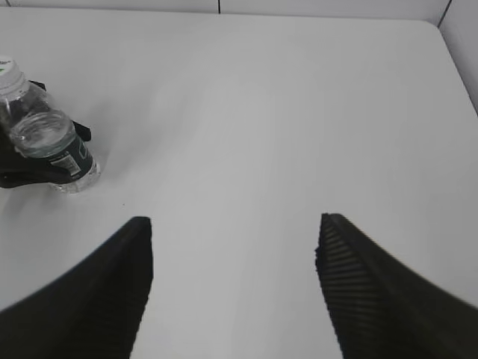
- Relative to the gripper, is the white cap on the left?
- yes
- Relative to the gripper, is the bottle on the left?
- yes
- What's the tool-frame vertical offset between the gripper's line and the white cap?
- The up/down offset of the white cap from the tool axis, in the end effector's frame, is 0.9 centimeters up.
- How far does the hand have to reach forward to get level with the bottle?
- The approach depth from the fingertips to the bottle is about 25.0 centimeters.
